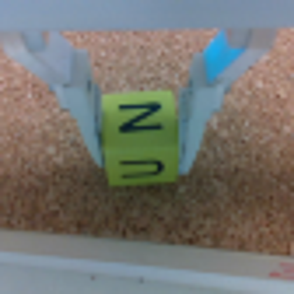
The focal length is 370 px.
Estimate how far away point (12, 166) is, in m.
0.200
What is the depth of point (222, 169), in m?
0.196
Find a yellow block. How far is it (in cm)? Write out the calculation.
Location: (141, 131)
Endpoints: (103, 138), (176, 138)
Size in the image = 176 - 103 = 73 px
Actual size: about 3.5 cm
Distance = focal length * actual size / size in the image = 370 * 3.5 / 73 = 17.7 cm
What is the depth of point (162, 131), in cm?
17.4
